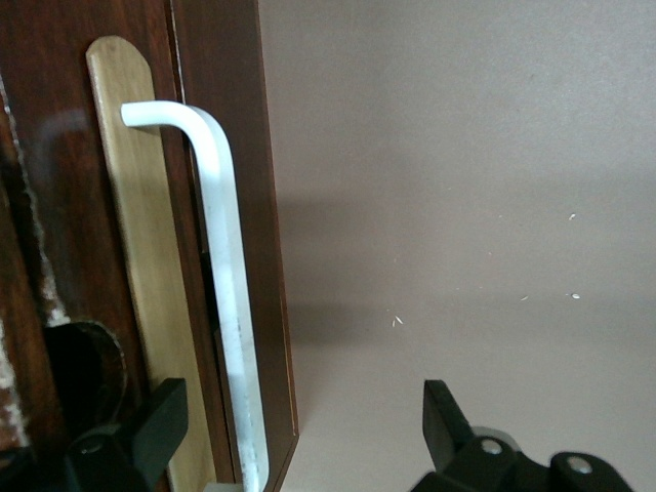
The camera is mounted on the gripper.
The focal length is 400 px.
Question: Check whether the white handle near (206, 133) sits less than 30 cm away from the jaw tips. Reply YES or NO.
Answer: YES

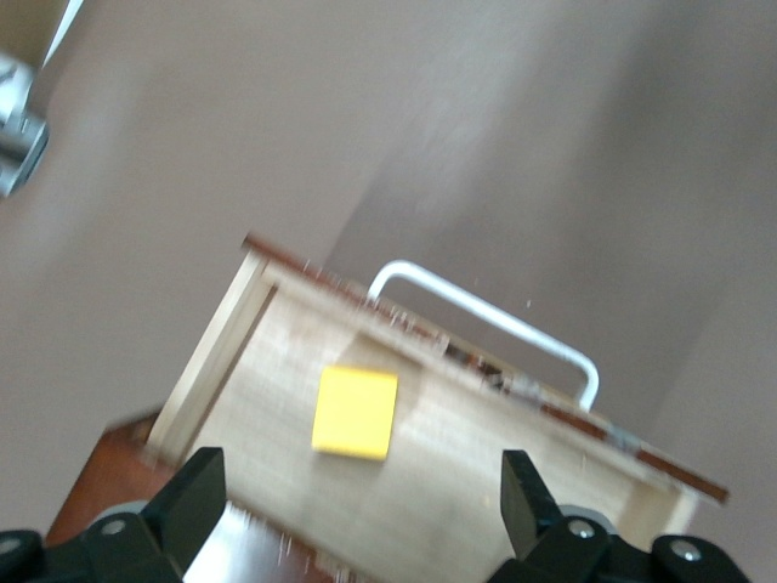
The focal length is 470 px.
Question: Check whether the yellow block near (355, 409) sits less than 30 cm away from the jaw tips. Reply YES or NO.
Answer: YES

